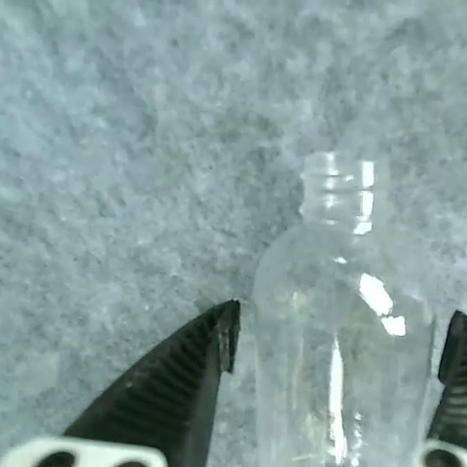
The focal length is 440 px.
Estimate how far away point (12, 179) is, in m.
0.109
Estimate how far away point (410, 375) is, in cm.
12.5
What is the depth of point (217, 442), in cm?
13.6
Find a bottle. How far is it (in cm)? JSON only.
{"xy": [344, 323], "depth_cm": 11.7}
